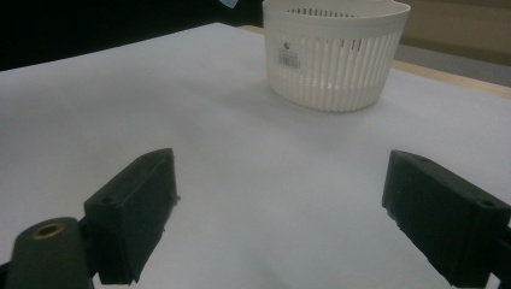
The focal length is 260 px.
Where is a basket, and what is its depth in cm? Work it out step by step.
Location: (334, 53)
Edges: (265, 56), (393, 56)
Size in pixels = 393 - 265 = 128 px
Real size ≈ 14.0 cm
Distance = focal length · real size / size in pixels = 260 · 14.0 / 128 = 28.4 cm
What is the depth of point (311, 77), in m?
0.281
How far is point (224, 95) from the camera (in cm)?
34.1
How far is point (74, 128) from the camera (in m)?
0.291
